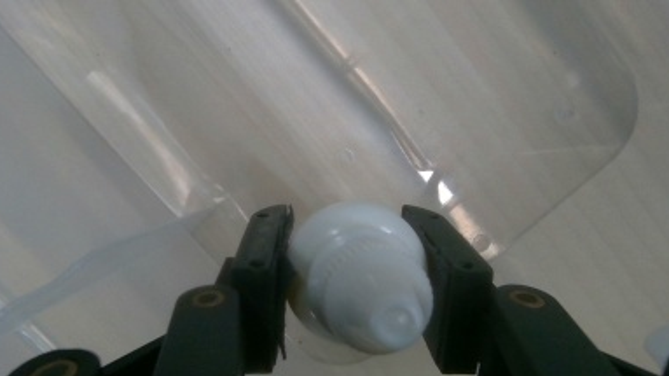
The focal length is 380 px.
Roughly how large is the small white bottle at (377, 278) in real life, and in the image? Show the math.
True span ≈ 2.5 cm
Opposite edges: (299, 278), (427, 278)
Apparent span = 427 - 299 = 128 px
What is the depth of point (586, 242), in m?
0.16
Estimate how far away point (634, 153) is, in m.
0.15
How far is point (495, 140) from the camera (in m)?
0.15
